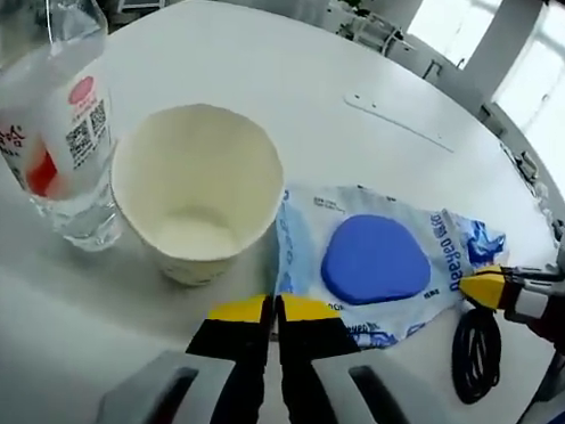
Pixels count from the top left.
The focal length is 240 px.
larger camera distance the cream paper cup at (x=198, y=192) or the blue oval lid at (x=375, y=258)	The blue oval lid
larger camera distance pixel (x=152, y=133) or the white table at (x=278, y=66)	The white table at (x=278, y=66)
larger camera distance pixel (x=104, y=316) or pixel (x=452, y=266)	Pixel (x=452, y=266)
larger camera distance pixel (x=97, y=40) or pixel (x=435, y=327)	Pixel (x=435, y=327)
larger camera distance pixel (x=447, y=38) or pixel (x=250, y=2)	Pixel (x=447, y=38)
